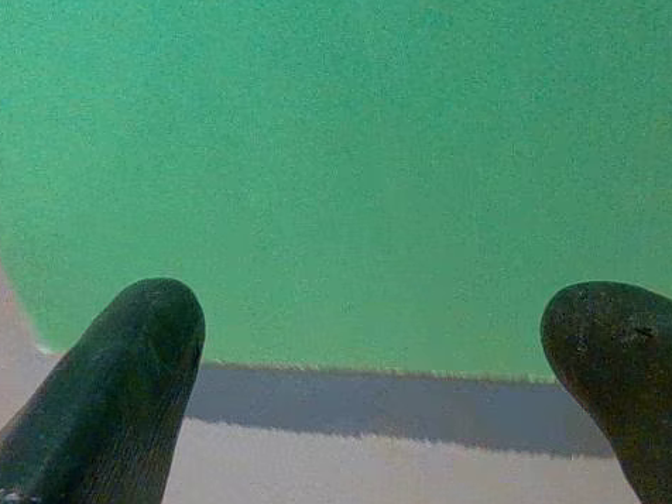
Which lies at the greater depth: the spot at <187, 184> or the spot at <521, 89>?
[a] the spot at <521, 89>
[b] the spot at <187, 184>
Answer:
[b] the spot at <187, 184>
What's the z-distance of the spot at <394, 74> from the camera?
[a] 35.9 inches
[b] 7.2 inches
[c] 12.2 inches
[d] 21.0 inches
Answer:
[b] 7.2 inches
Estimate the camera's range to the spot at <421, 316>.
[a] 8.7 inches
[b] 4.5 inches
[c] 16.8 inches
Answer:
[a] 8.7 inches
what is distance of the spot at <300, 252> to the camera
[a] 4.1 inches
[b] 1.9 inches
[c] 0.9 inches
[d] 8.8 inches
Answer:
[d] 8.8 inches
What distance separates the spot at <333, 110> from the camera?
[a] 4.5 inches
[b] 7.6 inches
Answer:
[b] 7.6 inches
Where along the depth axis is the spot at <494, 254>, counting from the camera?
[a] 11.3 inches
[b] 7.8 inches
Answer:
[b] 7.8 inches
